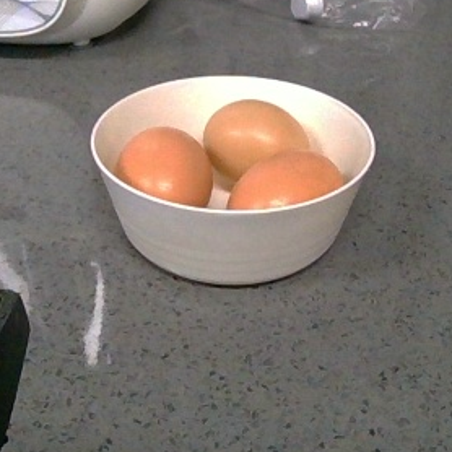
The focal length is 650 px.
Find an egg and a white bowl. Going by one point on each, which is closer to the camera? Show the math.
Egg: pixel (165, 161), depth ≈ 26.8 cm
White bowl: pixel (215, 246), depth ≈ 23.8 cm
Compare the depths: 23.8 < 26.8
Closer: white bowl
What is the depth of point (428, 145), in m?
0.37
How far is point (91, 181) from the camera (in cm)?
32.7
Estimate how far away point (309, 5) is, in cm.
53.3
